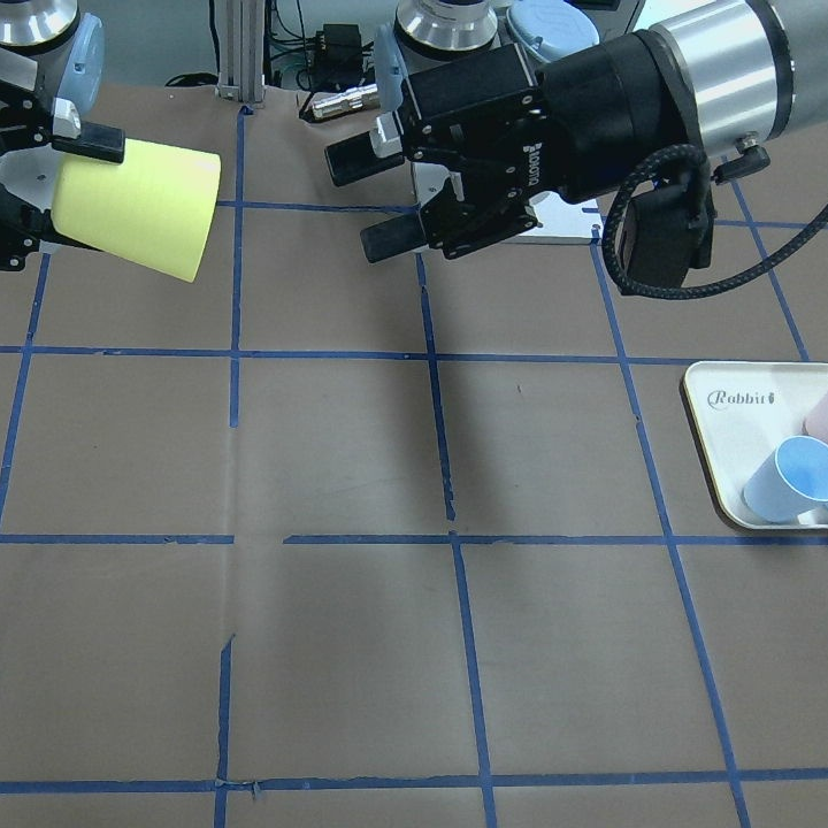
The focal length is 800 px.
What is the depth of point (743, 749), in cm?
77.0
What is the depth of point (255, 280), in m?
1.030
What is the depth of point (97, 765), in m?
0.737
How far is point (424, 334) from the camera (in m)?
0.998
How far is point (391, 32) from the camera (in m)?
0.926
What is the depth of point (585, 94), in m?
0.398
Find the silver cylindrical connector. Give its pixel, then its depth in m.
(328, 107), 1.166 m
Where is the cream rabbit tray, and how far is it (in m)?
(741, 412), 0.954 m
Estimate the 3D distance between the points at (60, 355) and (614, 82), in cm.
71.9
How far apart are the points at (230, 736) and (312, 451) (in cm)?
31.6
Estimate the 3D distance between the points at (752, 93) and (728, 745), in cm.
64.1
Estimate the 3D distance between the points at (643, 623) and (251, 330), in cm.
54.8
